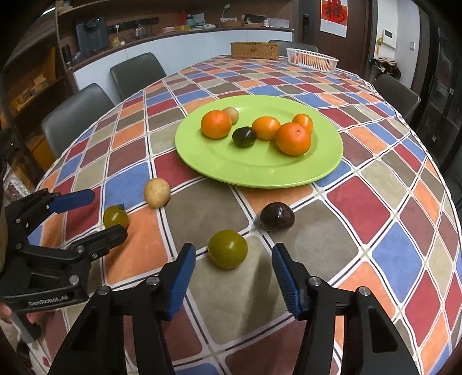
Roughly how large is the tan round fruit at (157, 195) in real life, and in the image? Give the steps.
Real size: about 2.9 cm
Endpoints: (157, 177), (157, 208)
Size in pixels = 208 - 177 = 31 px
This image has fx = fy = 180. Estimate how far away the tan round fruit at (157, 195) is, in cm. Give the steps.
Depth = focal length * real size / size in pixels = 180 * 2.9 / 31 = 16.8 cm
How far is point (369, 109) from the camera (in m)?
0.326
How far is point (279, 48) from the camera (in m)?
0.832
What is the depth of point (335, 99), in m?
0.338
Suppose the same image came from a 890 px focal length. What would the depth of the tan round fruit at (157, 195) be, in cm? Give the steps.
Depth = focal length * real size / size in pixels = 890 * 2.9 / 31 = 83.3 cm
